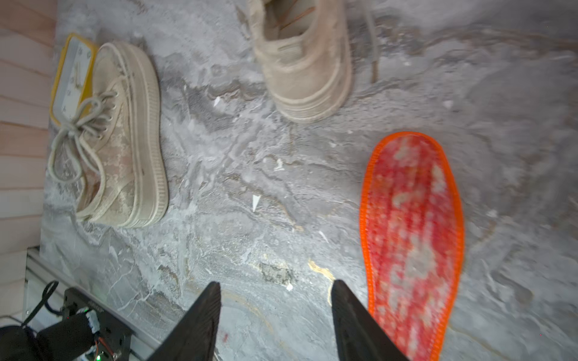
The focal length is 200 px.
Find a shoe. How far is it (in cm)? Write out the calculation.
Position in the image: (109, 142)
Edge pixels: (96, 54), (112, 225)
Size in the image = sqrt((112 - 96)^2 + (225 - 54)^2) = 172 px
Actual size ≈ 22.7 cm
Distance = focal length * actual size / size in the image = 200 * 22.7 / 172 = 26.4 cm
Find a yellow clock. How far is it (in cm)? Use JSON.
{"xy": [73, 80], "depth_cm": 34.0}
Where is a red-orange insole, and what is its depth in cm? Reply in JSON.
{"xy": [410, 212], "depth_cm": 16.9}
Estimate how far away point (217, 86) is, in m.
0.264
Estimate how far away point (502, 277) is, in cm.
15.4
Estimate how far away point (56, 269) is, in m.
0.432
